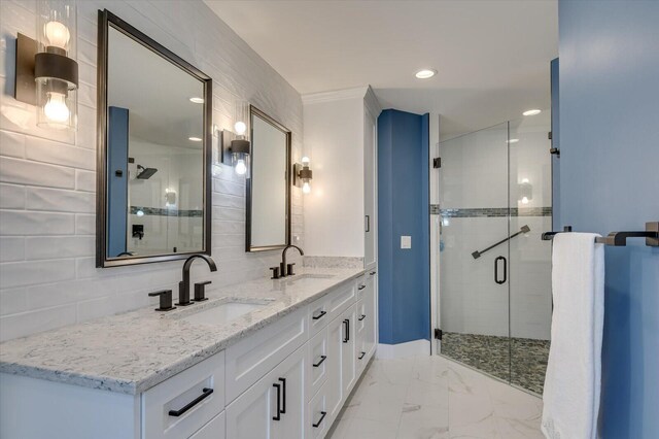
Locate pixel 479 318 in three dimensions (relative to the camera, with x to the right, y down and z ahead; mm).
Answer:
(1617, 1073, 3775)

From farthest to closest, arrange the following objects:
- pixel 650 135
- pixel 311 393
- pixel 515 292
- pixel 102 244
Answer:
pixel 515 292, pixel 311 393, pixel 102 244, pixel 650 135

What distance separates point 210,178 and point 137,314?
79cm

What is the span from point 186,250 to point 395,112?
2607 millimetres

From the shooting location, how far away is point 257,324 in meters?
1.23

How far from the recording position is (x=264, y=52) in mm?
2373

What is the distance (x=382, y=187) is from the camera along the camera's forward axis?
351 centimetres

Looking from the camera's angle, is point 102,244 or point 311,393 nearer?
point 102,244

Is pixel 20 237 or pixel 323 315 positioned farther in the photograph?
pixel 323 315

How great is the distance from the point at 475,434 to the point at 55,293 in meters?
2.34

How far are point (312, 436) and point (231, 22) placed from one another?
230 centimetres

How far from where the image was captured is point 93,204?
4.11 ft

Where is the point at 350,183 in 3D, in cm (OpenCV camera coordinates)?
(18, -31, 304)

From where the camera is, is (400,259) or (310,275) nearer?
(310,275)

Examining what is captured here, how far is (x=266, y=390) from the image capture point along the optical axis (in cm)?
133

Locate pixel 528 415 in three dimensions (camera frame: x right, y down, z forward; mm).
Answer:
(1362, 1341, 2391)

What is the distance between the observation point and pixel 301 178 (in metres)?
2.98

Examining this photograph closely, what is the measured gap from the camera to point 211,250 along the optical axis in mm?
1891

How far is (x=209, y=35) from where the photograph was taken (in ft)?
6.24

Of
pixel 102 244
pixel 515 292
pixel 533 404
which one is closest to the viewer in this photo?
pixel 102 244

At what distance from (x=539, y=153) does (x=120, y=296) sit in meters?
4.06

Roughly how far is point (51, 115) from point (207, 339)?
822 millimetres

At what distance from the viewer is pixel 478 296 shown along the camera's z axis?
12.3 ft
